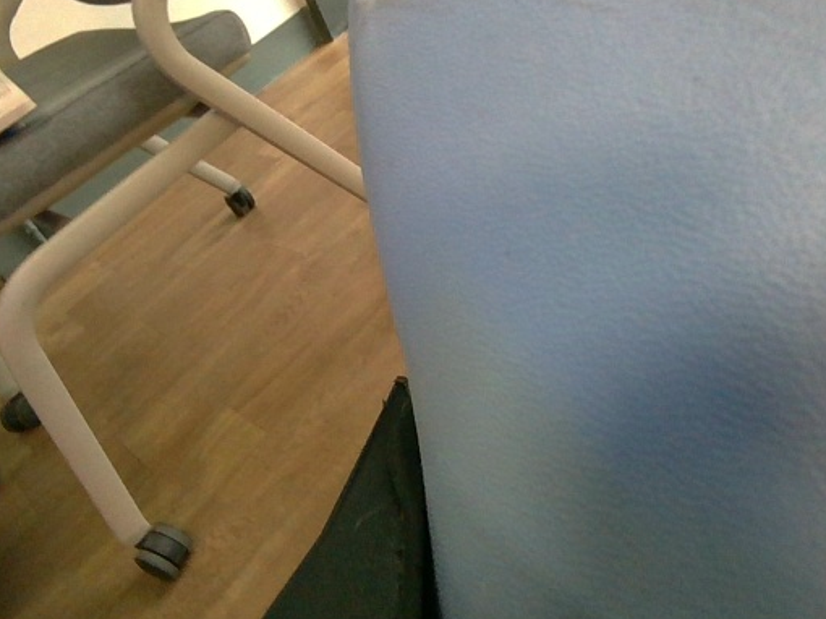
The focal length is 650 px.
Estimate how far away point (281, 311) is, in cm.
103.6
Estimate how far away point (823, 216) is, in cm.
8.5
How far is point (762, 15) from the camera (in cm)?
10.3
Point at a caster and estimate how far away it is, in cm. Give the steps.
Position in the image: (164, 551)
Edge pixels: (142, 541), (185, 563)
Size in the image = √((185 − 142)² + (563 − 541)²) = 48 px
Actual size ≈ 5.4 cm
Depth = focal length × actual size ÷ size in the image = 650 × 5.4 ÷ 48 = 73.1 cm
